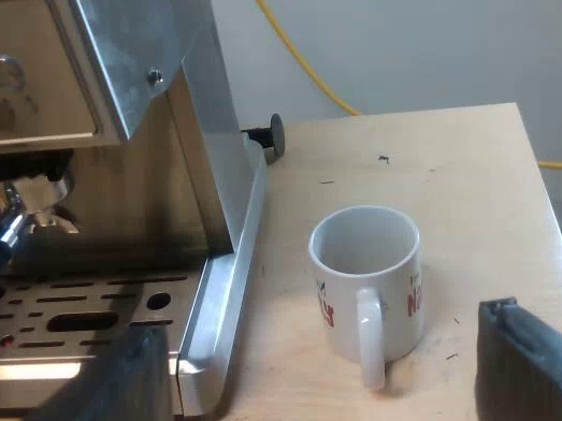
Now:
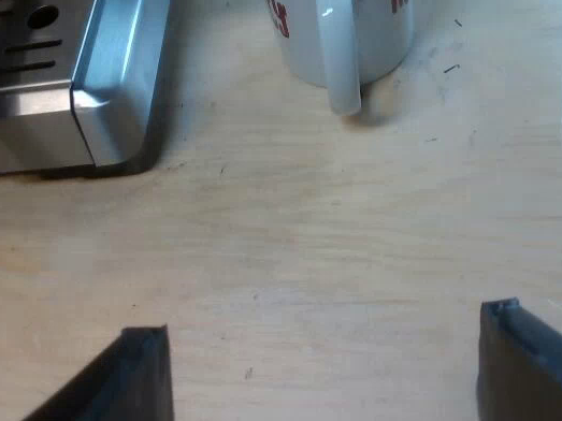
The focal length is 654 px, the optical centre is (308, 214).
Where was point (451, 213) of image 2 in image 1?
out of view
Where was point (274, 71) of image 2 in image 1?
[319, 346]
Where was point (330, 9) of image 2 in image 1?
[366, 318]
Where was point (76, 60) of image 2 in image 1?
[182, 337]
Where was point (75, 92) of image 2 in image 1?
[181, 361]
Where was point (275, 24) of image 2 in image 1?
[324, 316]
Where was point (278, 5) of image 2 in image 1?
[328, 306]
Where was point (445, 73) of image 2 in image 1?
[447, 360]
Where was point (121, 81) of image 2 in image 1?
[213, 353]
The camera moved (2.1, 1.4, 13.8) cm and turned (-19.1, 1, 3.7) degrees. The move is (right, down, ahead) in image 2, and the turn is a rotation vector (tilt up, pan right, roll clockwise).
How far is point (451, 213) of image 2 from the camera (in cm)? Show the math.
In image 1: out of view, so can't triangulate
Estimated depth ≈ 32.2 cm
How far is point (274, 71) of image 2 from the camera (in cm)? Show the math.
In image 1: (319, 346)
Lens distortion: small
Without the rotation = (319, 346) rotated by (19.1, -1, -3.7) degrees = (309, 125)
Shift in y = 125 − 71 = 54 px
Pixels from centre = 125 − 214 = -89 px
Depth = (focal length × move down − pixels from centre × move ahead) ÷ shift = (654 × 1.4 − (-89) × 13.8) ÷ 54 = (915.6 − (-1228.2)) ÷ 54 = 2143.8 ÷ 54 = 39.7 cm
